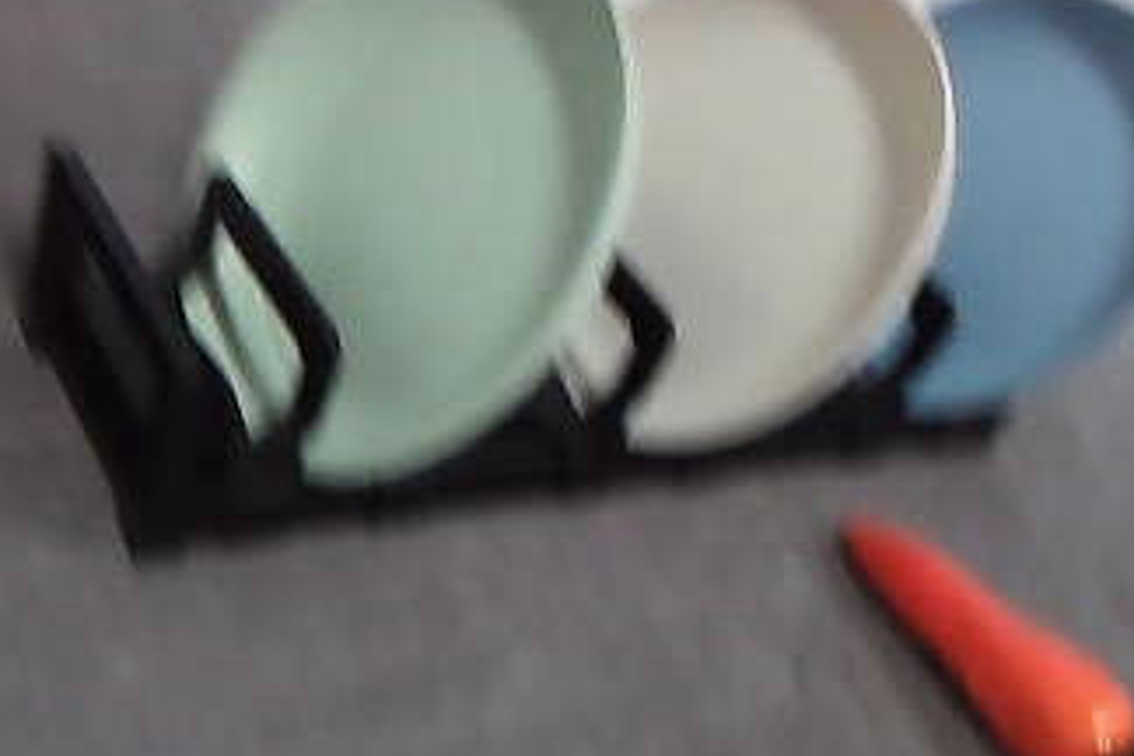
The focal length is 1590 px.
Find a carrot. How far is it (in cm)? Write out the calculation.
Pixel: (1051, 701)
Opposite edges: (998, 740), (1061, 639)
Size in pixels = √((1061 − 998)² + (740 − 639)²) = 119 px
Actual size ≈ 4.3 cm
Depth = focal length × actual size ÷ size in pixels = 1590 × 4.3 ÷ 119 = 57.5 cm
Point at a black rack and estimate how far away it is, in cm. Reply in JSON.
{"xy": [187, 463], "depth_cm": 48.5}
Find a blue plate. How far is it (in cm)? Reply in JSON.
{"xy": [1072, 96], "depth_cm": 67.2}
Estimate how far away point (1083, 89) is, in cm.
67.1
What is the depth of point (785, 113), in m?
0.60
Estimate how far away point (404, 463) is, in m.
0.55
